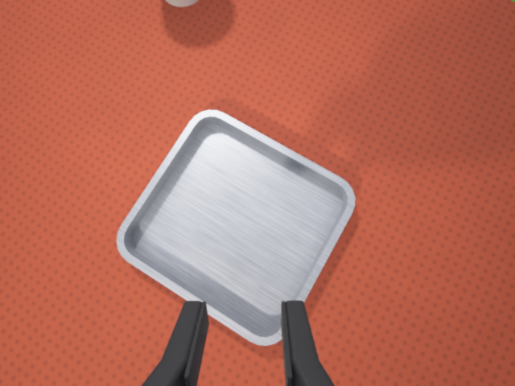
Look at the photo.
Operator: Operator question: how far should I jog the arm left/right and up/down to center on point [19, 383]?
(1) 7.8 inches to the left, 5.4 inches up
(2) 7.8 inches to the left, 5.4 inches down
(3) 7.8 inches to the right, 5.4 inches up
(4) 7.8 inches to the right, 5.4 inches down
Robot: 2
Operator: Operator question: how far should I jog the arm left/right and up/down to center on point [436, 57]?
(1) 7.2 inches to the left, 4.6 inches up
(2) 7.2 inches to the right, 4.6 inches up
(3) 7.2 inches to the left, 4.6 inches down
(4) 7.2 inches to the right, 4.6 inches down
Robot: 2
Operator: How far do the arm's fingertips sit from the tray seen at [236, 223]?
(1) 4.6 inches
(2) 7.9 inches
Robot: 1
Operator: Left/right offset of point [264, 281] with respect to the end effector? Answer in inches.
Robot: 0.5 inches to the right.
